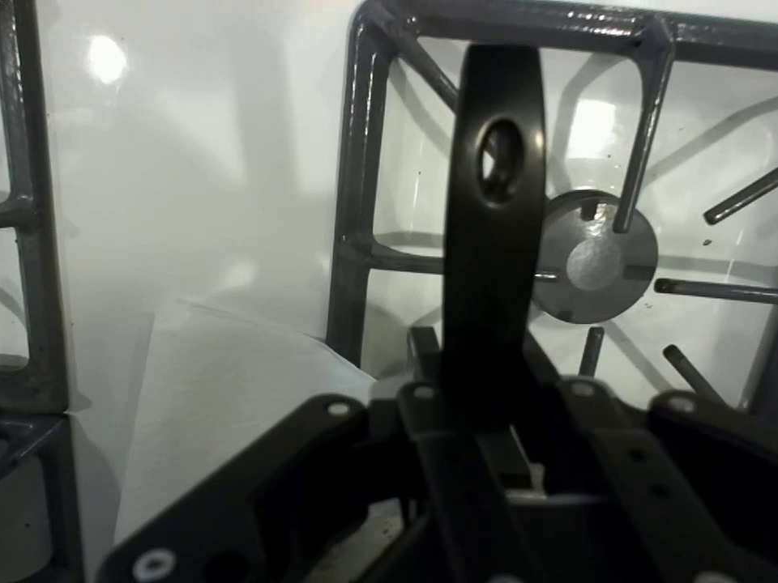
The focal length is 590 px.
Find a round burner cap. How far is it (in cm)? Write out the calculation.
Position in the image: (600, 261)
Edge pixels: (588, 323), (607, 194)
Size in pixels = sqrt((607 - 588)**2 + (323 - 194)**2) = 130 px
True size ~ 6.8 cm
Depth = focal length * true size / size in pixels = 590 * 6.8 / 130 = 30.9 cm
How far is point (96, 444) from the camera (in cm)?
34.7
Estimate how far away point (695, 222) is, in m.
0.325
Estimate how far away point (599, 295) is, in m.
0.309
